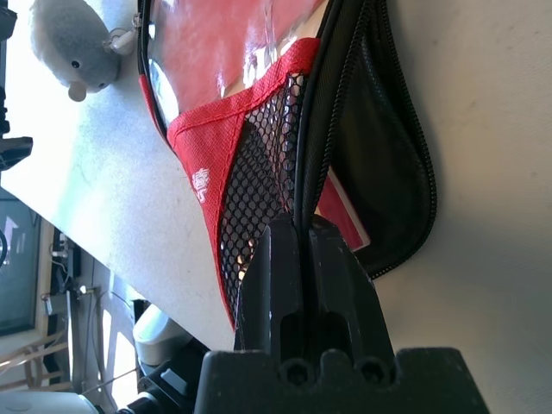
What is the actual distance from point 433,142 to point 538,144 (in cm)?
3.4

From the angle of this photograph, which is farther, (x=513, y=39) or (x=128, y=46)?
(x=128, y=46)

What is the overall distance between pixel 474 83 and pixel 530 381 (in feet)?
0.343

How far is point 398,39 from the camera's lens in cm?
14.5

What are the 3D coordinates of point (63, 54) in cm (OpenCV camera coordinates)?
(-18.3, -13.4, 29.7)

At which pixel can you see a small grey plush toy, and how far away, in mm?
(72,48), 298 mm

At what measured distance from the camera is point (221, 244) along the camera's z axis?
15.9cm

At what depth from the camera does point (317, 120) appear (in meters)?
0.117

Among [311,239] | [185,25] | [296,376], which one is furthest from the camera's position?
[185,25]

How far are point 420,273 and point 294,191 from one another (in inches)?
2.49

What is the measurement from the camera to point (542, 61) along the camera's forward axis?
111 mm

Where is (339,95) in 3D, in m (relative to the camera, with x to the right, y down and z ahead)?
(0.024, -0.039, 0.118)

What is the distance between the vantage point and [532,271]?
11.1cm

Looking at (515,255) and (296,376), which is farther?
(515,255)

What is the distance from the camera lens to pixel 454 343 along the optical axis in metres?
0.125

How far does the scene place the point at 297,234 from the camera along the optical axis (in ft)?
0.365

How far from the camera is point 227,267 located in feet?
0.521

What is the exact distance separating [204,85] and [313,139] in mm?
131
